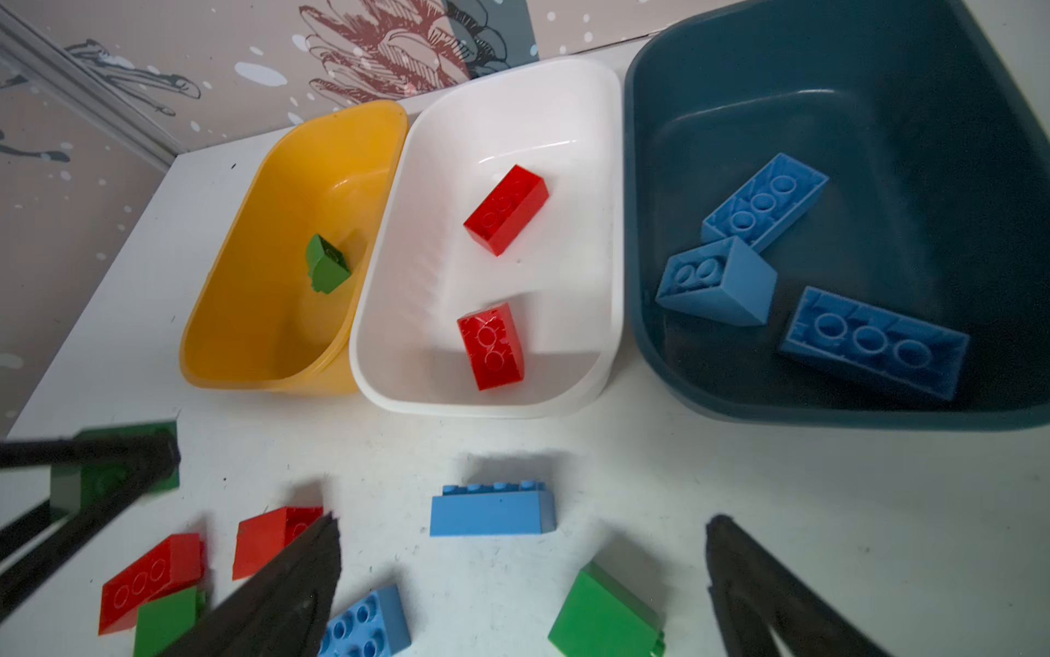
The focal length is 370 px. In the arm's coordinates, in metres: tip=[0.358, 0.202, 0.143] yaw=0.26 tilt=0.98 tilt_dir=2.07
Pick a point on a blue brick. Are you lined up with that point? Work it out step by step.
Blue brick: at (476, 509)
Going straight down, the gripper lands at: (599, 528)
Gap right in the image: about -0.060 m
Gap up in the image: about 0.009 m
Image right, in the arm's axes = (cos(yaw), sin(yaw)) = (cos(0.26), sin(0.26)) = (0.966, 0.257)
Image up, in the arm's axes = (-sin(yaw), cos(yaw)) = (-0.257, 0.966)
Move = gap right * image right + gap up * image up = -0.060 * (0.966, 0.257) + 0.009 * (-0.257, 0.966) = (-0.060, -0.007) m
Goal = tip + move = (0.358, 0.202) + (-0.060, -0.007) = (0.298, 0.195) m
Length of the move = sqrt((-0.060)^2 + (-0.007)^2) = 0.060 m
Lined up (within 0.02 m)? 0.060 >= 0.02, so no
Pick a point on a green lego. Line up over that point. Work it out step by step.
Green lego: at (326, 263)
Going straight down, the gripper lands at: (599, 528)
Gap right in the image: about -0.210 m
Gap up in the image: about 0.191 m
Image right, in the arm's axes = (cos(yaw), sin(yaw)) = (cos(0.26), sin(0.26)) = (0.966, 0.257)
Image up, in the arm's axes = (-sin(yaw), cos(yaw)) = (-0.257, 0.966)
Move = gap right * image right + gap up * image up = -0.210 * (0.966, 0.257) + 0.191 * (-0.257, 0.966) = (-0.252, 0.131) m
Goal = tip + move = (0.358, 0.202) + (-0.252, 0.131) = (0.106, 0.333) m
Length of the move = sqrt((-0.252)^2 + 0.131^2) = 0.284 m
Already lined up (within 0.02 m)? 0.284 >= 0.02, so no
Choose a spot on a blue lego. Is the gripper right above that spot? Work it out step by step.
Blue lego: at (884, 350)
Going straight down, the gripper lands at: (599, 528)
Gap right in the image: about 0.146 m
Gap up in the image: about 0.070 m
Image right, in the arm's axes = (cos(yaw), sin(yaw)) = (cos(0.26), sin(0.26)) = (0.966, 0.257)
Image up, in the arm's axes = (-sin(yaw), cos(yaw)) = (-0.257, 0.966)
Move = gap right * image right + gap up * image up = 0.146 * (0.966, 0.257) + 0.070 * (-0.257, 0.966) = (0.123, 0.105) m
Goal = tip + move = (0.358, 0.202) + (0.123, 0.105) = (0.481, 0.307) m
Length of the move = sqrt(0.123^2 + 0.105^2) = 0.162 m
Lined up (within 0.02 m)? 0.162 >= 0.02, so no
